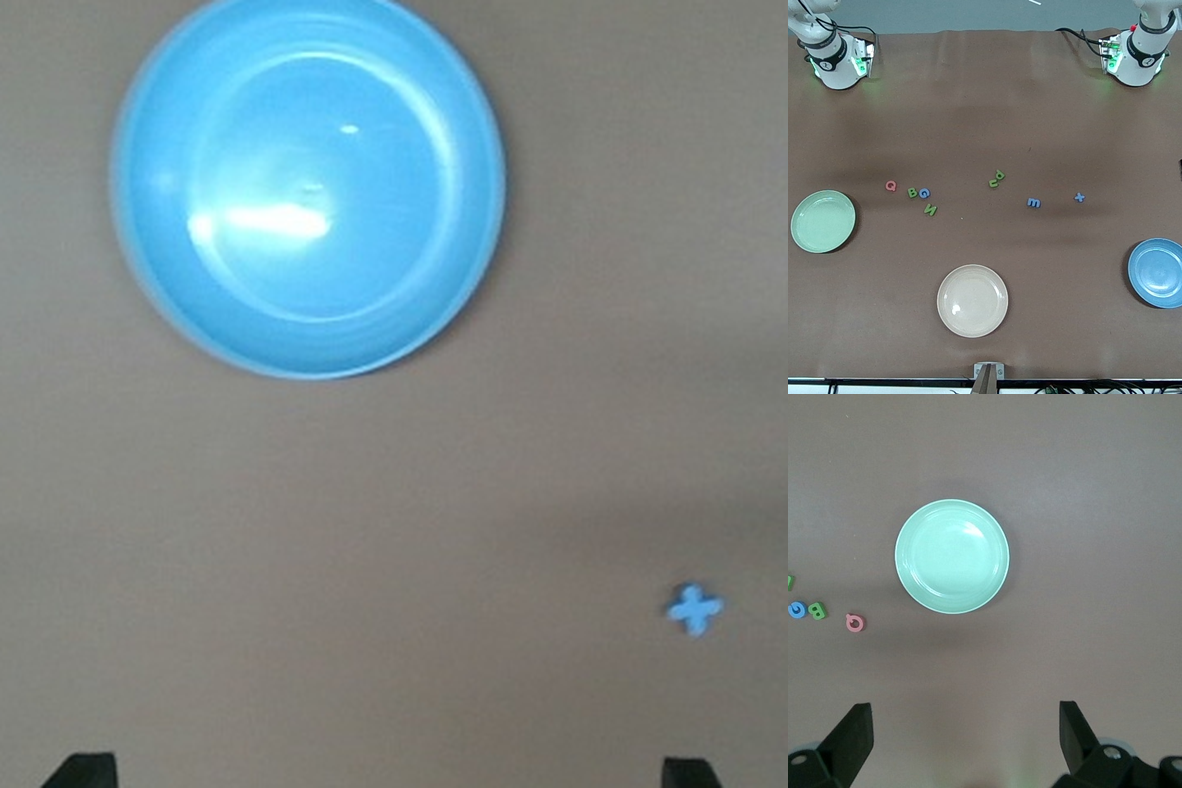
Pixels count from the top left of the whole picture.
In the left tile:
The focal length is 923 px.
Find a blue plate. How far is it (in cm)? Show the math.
Location: (309, 177)
Edge pixels: (112, 180), (504, 180)
Apparent span = 504 - 112 = 392 px
Actual span ≈ 20.4 cm
Distance from the camera = focal length * actual span / apparent span = 923 * 20.4 / 392 = 48.0 cm
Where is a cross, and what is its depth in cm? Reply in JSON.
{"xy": [694, 610], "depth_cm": 53.4}
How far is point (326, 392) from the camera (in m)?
0.517
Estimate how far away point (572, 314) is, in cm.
50.8
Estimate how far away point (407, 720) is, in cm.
55.2
